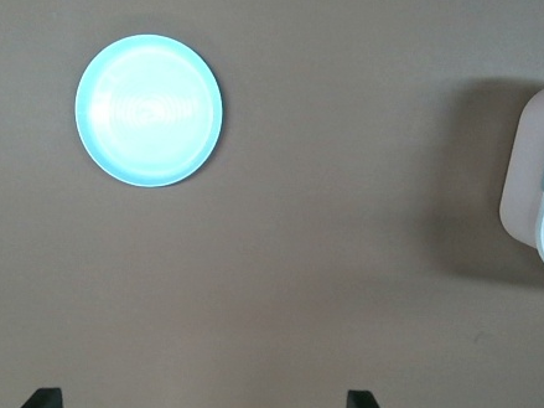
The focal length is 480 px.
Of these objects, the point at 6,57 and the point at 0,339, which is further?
the point at 0,339

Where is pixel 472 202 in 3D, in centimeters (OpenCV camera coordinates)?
(25.8, -0.1, 64.3)

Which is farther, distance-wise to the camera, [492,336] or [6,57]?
[492,336]

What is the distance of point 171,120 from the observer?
60.9cm

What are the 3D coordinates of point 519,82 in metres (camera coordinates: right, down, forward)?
(0.305, -0.149, 0.627)

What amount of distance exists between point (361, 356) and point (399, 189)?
0.768 feet

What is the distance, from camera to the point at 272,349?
0.655m

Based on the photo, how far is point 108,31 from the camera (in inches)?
23.61

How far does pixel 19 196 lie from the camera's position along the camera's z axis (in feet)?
2.026

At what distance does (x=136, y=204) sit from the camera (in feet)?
2.051

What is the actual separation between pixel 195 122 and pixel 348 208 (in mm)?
227

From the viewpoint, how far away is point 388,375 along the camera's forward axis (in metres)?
0.666

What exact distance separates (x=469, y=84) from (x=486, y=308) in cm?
29.3

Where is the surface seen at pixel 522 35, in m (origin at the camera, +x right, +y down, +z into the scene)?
(0.303, -0.204, 0.621)

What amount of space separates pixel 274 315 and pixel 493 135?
364 mm

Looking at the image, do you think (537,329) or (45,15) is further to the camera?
(537,329)

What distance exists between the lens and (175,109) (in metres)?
0.607

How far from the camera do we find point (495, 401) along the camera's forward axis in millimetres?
677

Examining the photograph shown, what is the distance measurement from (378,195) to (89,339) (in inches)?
17.31

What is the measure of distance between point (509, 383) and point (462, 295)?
148 millimetres

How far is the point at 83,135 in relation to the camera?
59.8 centimetres
